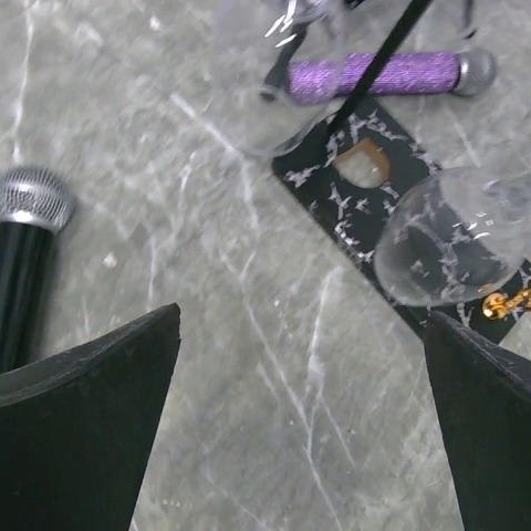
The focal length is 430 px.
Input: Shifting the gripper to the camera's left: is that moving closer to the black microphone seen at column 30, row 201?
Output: yes
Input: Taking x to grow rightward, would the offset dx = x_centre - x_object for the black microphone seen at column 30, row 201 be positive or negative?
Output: positive
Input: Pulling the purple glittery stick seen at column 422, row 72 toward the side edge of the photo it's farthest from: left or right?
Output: left
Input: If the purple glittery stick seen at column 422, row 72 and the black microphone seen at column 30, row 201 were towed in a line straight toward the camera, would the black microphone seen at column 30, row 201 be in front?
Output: yes
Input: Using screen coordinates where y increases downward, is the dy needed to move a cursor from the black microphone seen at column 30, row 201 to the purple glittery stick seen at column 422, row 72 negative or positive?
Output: negative
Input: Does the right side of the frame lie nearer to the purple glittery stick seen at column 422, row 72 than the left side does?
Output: yes
